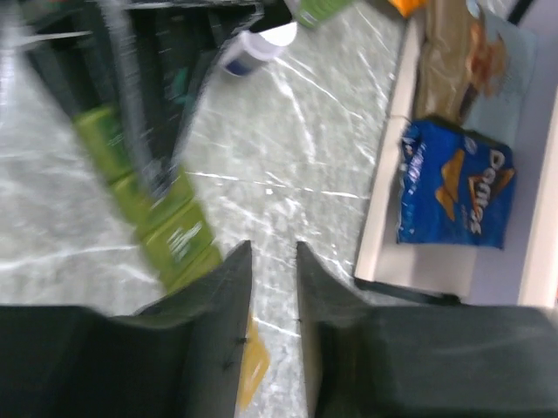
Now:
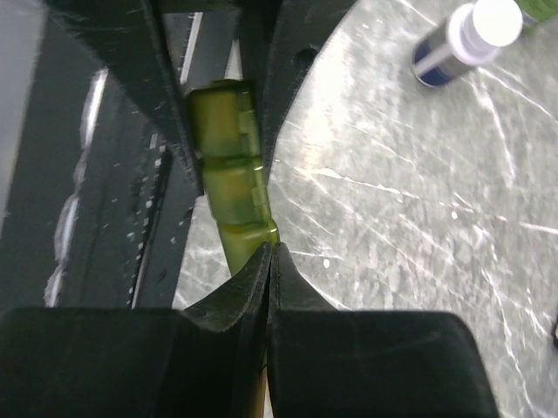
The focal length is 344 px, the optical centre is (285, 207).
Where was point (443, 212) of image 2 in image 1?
[259, 190]
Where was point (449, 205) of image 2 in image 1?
[264, 183]
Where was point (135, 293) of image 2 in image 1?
out of view
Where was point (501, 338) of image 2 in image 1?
hidden
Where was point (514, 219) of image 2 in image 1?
[318, 189]
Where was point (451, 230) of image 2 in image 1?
[268, 205]
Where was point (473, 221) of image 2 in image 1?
[286, 195]
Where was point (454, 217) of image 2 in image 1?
[269, 193]
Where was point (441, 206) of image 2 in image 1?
[257, 185]
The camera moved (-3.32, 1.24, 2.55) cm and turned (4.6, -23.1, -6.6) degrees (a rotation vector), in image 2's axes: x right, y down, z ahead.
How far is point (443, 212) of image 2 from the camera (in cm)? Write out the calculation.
Same point in image 1: (259, 190)
Lens distortion: small
Corrected for the turn = (259, 190) rotated by (-4.6, 23.1, 6.6) degrees = (402, 223)
Disparity in x = 402 - 443 = -41 px
Pixels from centre = 402 - 285 = 117 px
Depth = (focal length * move right - pixels from centre * move ahead) / disparity = (344 * (-3.32) - 117 * 2.55) / (-41) = (-1142.08 - 298.35) / (-41) = -1440.43 / (-41) = 35.1 cm
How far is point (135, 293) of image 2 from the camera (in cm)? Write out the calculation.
Same point in image 1: out of view, so can't triangulate
Depth ~ 31.2 cm
